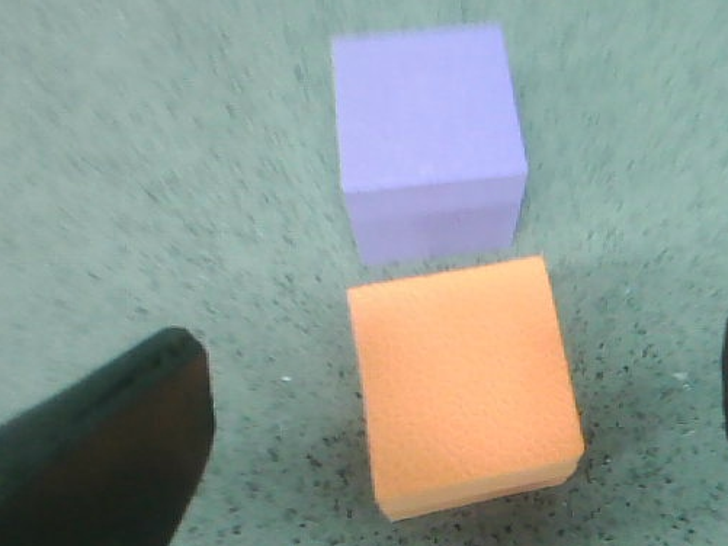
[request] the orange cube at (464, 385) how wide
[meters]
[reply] approximately 0.053m
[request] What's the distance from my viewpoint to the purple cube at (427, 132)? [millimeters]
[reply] approximately 217mm
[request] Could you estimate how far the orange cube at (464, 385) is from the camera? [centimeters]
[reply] approximately 18.3cm
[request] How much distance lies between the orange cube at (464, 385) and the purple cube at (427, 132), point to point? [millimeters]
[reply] approximately 77mm
